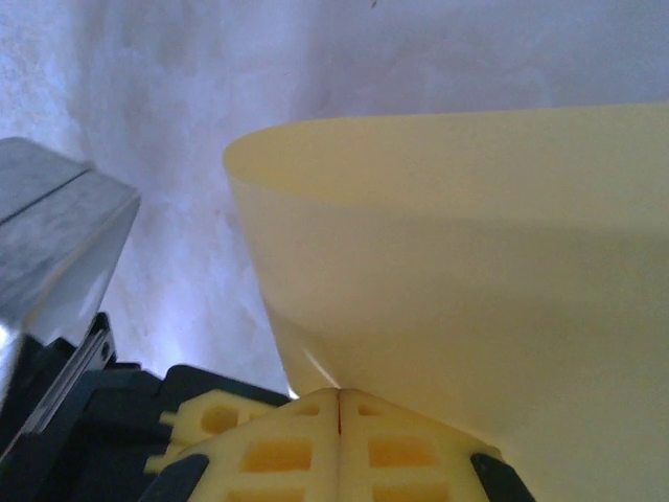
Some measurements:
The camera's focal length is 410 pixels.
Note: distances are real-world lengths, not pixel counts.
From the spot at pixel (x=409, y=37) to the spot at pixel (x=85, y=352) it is 125 millimeters.
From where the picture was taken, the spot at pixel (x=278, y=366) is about 145 millimeters away.
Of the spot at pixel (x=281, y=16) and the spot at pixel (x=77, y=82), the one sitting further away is the spot at pixel (x=77, y=82).
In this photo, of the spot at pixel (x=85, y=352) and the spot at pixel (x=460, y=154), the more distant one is the spot at pixel (x=85, y=352).
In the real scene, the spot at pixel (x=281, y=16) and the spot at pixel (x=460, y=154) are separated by 73 millimeters, point to point.
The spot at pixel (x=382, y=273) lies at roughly 75 millimeters from the camera.
